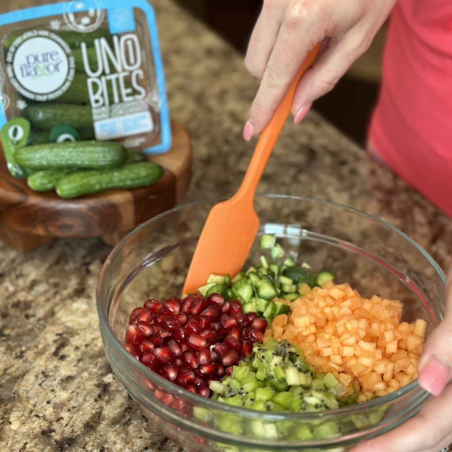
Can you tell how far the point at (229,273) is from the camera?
65.8 cm
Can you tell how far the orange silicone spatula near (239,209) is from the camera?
64.3 cm
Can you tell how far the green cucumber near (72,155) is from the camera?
69.1 cm
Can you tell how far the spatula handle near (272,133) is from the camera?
62.7 cm
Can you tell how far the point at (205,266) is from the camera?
64.5 cm
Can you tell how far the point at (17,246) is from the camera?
70.7 cm
